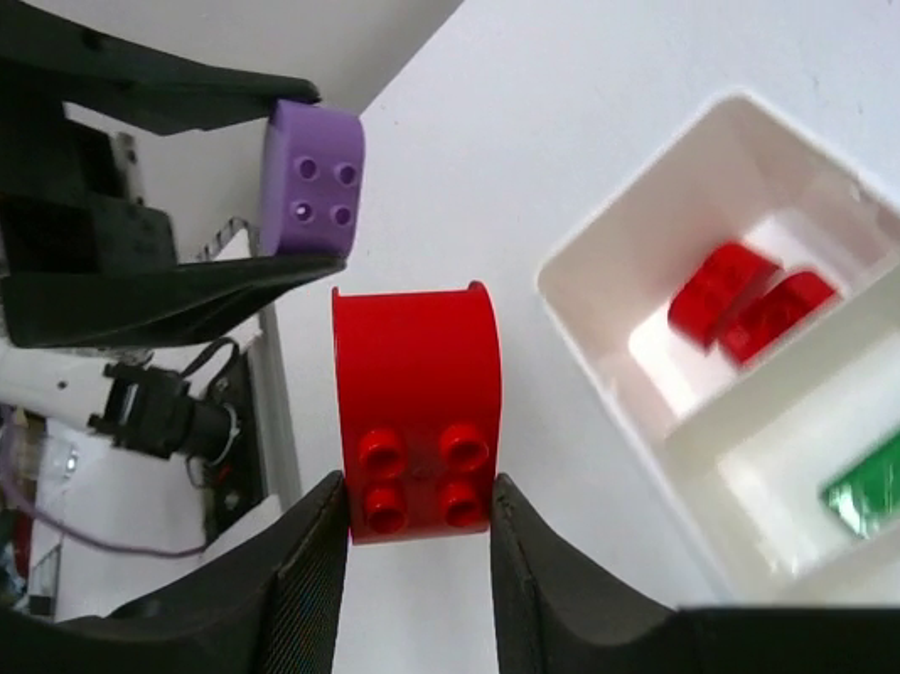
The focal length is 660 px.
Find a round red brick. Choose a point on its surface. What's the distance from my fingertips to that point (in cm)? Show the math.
Where the fingertips would meet: pixel (420, 487), depth ≈ 14.9 cm
Round red brick: pixel (415, 379), depth ≈ 12.8 cm
Ahead = object depth - fingertip depth = 12.8 - 14.9 = -2.1 cm
Right of the fingertips ≈ 0.0 cm
Down from the fingertips ≈ -2.3 cm
Total distance = sqrt(ahead^2 + right^2 + down^2) = sqrt((-2.1)^2 + 0.0^2 + (-2.3)^2) = 3.1 cm
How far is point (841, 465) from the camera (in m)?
0.318
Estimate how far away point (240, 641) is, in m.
0.069
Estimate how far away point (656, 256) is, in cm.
38.2
